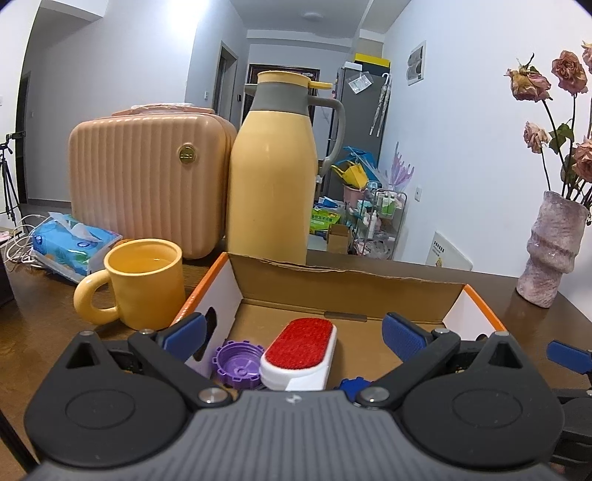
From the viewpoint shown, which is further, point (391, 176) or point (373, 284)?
point (391, 176)

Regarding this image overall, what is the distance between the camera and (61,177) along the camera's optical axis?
2.426m

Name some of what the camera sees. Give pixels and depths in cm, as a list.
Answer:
- yellow mug [144,283]: 25.0 cm
- tissue pack [70,244]: 29.6 cm
- open cardboard box [344,281]: 33.4 cm
- peach case [148,178]: 36.6 cm
- purple cap [237,365]: 23.8 cm
- yellow thermos jug [274,170]: 37.1 cm

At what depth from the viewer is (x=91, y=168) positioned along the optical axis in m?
0.355

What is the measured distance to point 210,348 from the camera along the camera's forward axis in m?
0.243

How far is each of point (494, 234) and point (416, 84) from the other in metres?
1.505

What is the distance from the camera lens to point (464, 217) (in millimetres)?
1132

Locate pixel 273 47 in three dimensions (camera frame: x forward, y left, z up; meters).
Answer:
(3.665, 0.347, 3.271)

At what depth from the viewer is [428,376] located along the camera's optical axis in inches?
2.72

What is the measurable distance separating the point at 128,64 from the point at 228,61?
1663mm

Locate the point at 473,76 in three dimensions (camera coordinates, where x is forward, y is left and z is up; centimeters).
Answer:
(98.0, -90.5, 86.6)

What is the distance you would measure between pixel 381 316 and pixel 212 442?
1.116 ft

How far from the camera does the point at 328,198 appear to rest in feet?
9.369

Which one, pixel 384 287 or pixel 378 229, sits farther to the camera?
pixel 378 229

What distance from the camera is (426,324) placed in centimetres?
34.7

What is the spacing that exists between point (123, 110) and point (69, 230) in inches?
9.80

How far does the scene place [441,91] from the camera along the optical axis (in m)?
1.349
